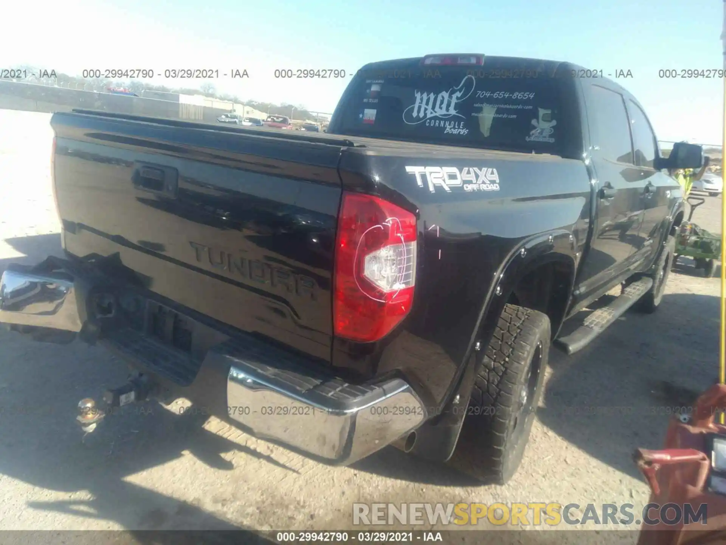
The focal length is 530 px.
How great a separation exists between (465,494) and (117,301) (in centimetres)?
195

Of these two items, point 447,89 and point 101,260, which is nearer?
point 101,260

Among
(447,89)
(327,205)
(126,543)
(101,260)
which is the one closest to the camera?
(327,205)

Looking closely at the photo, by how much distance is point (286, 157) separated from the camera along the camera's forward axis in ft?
5.90

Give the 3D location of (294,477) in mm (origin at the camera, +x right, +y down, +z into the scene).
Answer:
(-344, 1028, 2672)

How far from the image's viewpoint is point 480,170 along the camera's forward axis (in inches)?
81.9

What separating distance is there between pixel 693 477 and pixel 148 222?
2243 mm

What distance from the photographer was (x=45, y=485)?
2.48 m

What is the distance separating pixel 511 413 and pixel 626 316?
12.7 ft

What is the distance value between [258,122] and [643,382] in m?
17.0

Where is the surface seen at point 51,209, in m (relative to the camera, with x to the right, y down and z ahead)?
(-4.58, -0.93, 7.84)

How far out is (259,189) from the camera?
6.23 ft

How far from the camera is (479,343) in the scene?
2.09 m

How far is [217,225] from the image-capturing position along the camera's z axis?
6.70ft

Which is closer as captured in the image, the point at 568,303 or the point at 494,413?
the point at 494,413

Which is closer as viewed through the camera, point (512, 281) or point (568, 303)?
point (512, 281)

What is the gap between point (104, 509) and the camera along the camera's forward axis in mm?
2363

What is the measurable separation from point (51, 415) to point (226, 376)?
1.80 metres

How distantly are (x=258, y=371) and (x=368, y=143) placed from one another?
0.93m

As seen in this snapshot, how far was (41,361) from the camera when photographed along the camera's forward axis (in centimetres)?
361

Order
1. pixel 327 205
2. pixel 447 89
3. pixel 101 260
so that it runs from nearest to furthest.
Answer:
pixel 327 205, pixel 101 260, pixel 447 89

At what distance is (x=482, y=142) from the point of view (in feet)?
11.3

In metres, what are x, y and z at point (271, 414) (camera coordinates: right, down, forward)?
(-0.30, 0.46, 1.72)
